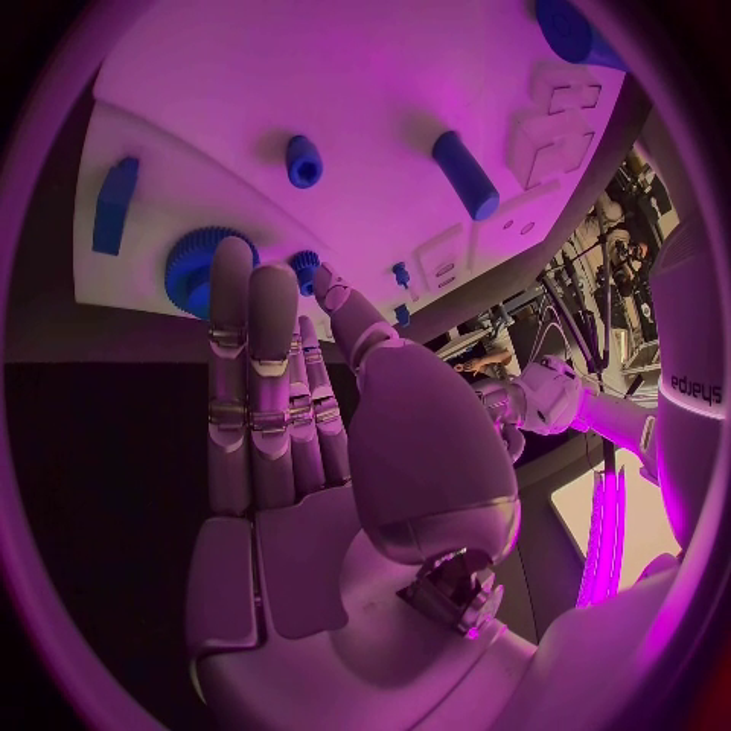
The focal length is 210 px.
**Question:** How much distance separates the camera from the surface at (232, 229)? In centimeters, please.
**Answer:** The camera is 8.9 centimeters from the surface at (232, 229).

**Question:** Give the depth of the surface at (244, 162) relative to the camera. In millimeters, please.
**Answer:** Depth: 55 millimeters.

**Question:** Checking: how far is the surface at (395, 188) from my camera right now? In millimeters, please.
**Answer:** 98 millimeters or so.

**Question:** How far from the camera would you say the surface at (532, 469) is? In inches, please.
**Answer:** Roughly 82.6 inches from the viewpoint.

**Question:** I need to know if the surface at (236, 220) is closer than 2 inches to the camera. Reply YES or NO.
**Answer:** NO

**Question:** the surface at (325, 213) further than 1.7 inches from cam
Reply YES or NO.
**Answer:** YES

